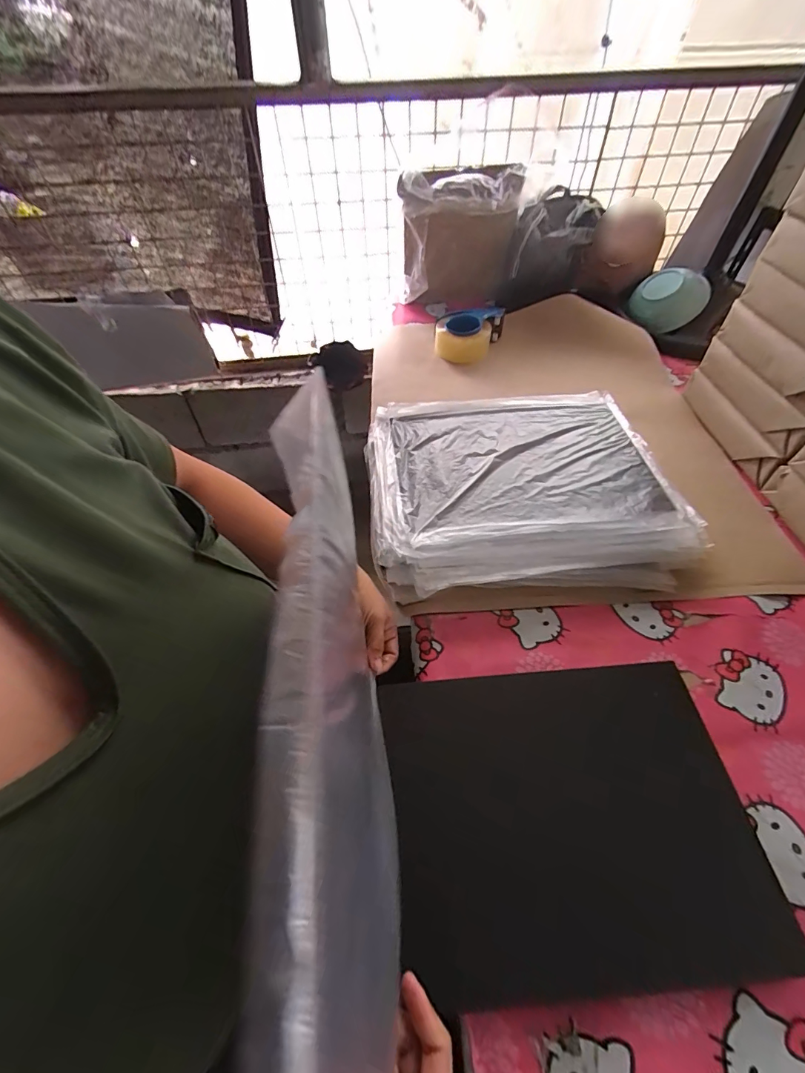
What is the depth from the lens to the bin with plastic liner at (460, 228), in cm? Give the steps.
Edges: (460, 173), (460, 309)
Real size parallel to the image plane: about 32.3 cm
Size in pixels = 309 - 173 = 136 px
Focal length: about 420 px
Distance = focal length * real size / size in pixels = 420 * 32.3 / 136 = 99.7 cm
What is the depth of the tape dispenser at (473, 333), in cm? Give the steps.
Edges: (434, 336), (500, 336)
Real size parallel to the image plane: about 14.9 cm
Size in pixels = 500 - 434 = 66 px
Distance = focal length * real size / size in pixels = 420 * 14.9 / 66 = 94.8 cm
